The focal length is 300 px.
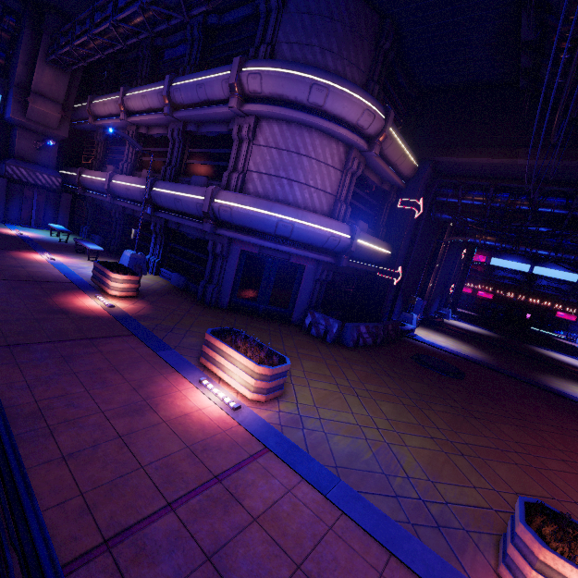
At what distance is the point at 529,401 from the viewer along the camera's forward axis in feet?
35.5

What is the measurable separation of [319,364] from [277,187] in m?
6.79

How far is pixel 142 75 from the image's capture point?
16890 mm

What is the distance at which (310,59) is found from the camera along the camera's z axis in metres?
10.7

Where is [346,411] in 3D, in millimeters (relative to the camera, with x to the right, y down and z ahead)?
(1323, 2815, 6831)

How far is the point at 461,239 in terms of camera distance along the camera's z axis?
16940 mm

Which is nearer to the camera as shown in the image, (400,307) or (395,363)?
(395,363)

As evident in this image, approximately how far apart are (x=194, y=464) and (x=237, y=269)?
8.87 m

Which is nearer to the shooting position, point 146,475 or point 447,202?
point 146,475

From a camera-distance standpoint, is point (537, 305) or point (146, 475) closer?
point (146, 475)

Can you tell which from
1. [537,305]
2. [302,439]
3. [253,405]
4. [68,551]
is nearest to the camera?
[68,551]

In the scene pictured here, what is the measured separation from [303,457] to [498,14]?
590 inches

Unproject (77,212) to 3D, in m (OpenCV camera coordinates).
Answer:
(-17.03, -6.17, 23.85)

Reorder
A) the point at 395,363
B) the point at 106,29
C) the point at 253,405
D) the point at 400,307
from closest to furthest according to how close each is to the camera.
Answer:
the point at 253,405
the point at 395,363
the point at 106,29
the point at 400,307

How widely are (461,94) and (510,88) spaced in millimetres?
1972

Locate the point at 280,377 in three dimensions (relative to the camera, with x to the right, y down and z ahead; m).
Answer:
(-0.18, 1.93, 6.43)

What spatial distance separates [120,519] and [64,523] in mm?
526

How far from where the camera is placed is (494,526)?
455 cm

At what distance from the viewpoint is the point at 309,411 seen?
6432 millimetres

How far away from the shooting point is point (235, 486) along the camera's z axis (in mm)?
4083

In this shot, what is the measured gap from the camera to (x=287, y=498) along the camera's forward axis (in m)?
4.12

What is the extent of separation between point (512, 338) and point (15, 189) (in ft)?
133

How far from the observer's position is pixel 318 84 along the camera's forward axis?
9956mm
